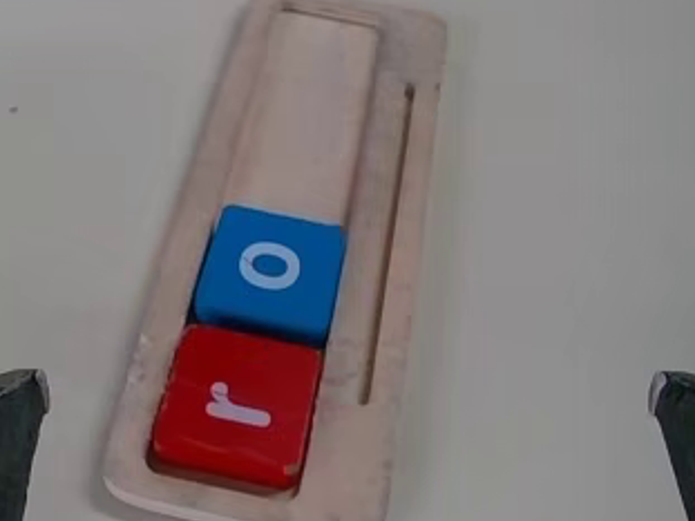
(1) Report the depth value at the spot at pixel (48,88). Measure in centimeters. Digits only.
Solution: 22.9
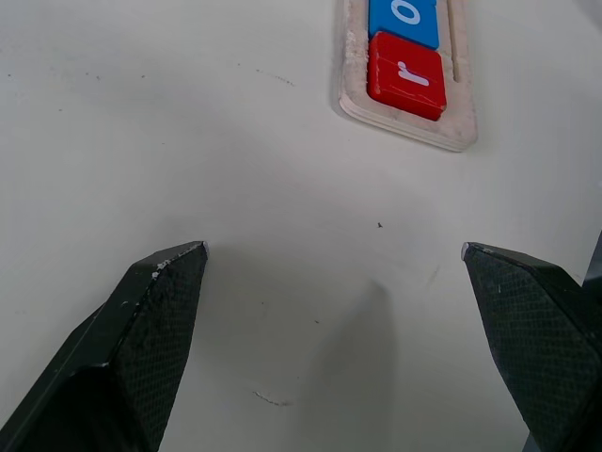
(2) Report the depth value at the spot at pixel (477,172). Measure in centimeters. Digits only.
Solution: 14.6
